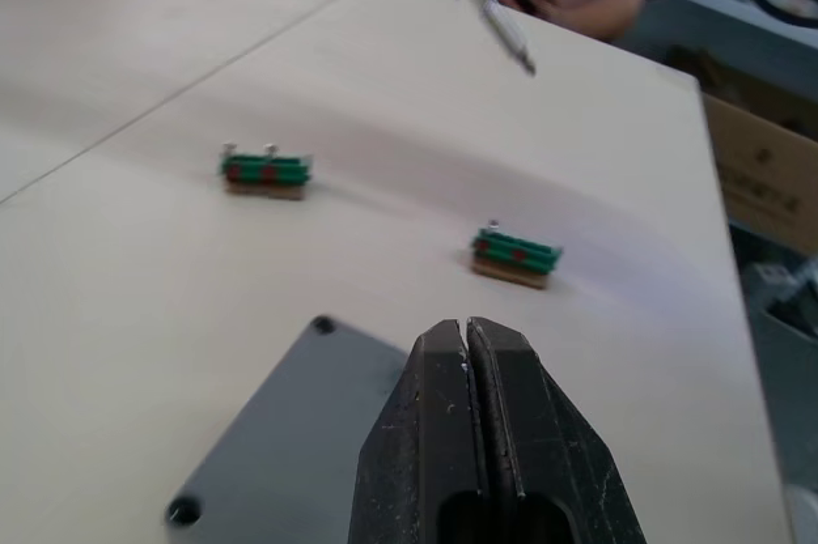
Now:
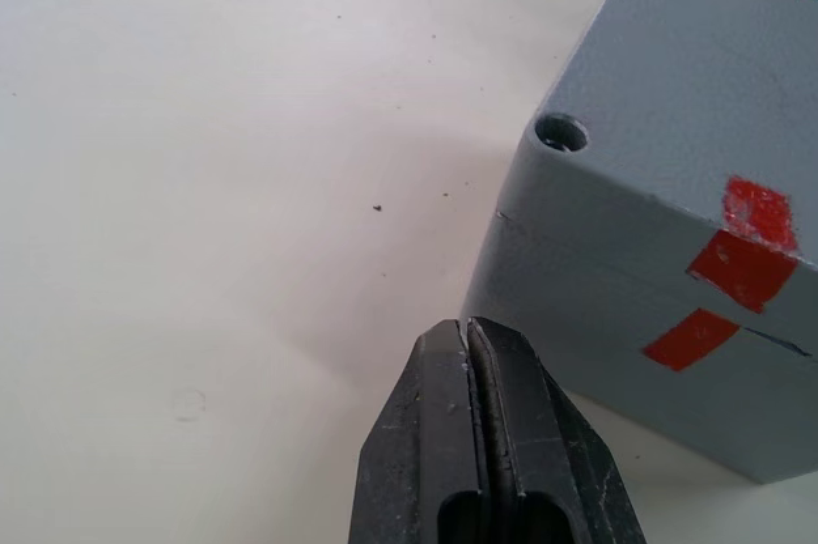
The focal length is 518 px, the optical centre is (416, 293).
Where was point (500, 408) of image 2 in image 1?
on the gripper
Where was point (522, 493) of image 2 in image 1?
on the gripper
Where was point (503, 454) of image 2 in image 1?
on the gripper
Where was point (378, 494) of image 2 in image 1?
on the gripper
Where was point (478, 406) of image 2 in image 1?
on the gripper
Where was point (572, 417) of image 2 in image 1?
on the gripper
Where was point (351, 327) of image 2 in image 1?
out of view
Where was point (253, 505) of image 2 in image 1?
out of view
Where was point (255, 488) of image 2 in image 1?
out of view
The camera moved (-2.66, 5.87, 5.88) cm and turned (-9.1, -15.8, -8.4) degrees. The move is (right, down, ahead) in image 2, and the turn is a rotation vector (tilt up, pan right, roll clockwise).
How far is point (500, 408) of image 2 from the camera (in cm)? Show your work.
Match in image 1: it moves with the camera, so can't triangulate
Estimated depth ≈ 6.8 cm
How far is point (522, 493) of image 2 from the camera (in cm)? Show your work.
Match in image 1: it moves with the camera, so can't triangulate
Estimated depth ≈ 5.8 cm
